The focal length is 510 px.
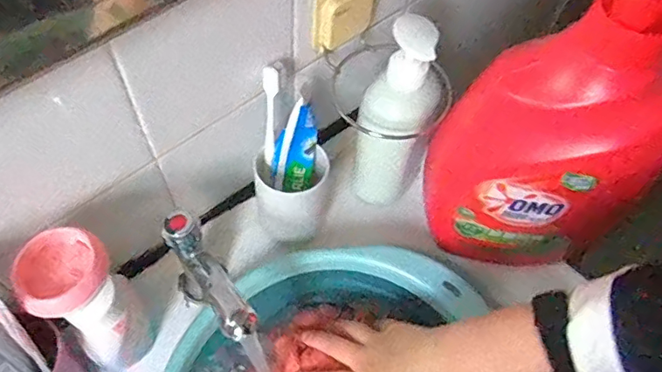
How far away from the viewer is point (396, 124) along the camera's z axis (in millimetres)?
470

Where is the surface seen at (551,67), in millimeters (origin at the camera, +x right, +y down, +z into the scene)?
(146, -79, 353)

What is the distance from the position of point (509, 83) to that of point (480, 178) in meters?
0.083

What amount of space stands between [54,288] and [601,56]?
1.283 feet

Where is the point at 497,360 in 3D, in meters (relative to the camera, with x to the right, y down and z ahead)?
(0.116, 0.122, 0.372)

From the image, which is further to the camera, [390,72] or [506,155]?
[390,72]

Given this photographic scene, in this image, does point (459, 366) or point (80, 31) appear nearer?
point (459, 366)

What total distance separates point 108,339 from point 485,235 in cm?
34.6

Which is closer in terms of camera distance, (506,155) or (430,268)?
(506,155)

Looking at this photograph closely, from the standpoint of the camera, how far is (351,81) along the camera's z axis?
58.7 centimetres

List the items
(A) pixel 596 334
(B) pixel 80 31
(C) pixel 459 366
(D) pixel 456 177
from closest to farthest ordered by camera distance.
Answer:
(A) pixel 596 334, (C) pixel 459 366, (D) pixel 456 177, (B) pixel 80 31

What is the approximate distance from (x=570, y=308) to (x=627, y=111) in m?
0.133

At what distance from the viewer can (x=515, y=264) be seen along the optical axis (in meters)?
0.549

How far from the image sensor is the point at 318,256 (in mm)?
505

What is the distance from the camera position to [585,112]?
0.349 m

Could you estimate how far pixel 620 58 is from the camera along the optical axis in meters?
0.326

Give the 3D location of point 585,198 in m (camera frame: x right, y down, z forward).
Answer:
(0.197, 0.010, 0.416)

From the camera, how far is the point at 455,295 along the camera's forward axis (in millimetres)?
484

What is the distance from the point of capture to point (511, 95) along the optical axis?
37.4 cm

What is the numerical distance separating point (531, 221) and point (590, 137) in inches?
4.56

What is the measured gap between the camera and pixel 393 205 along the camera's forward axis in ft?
1.875

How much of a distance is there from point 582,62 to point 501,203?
0.455ft

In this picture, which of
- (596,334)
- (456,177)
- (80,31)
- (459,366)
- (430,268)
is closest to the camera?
(596,334)
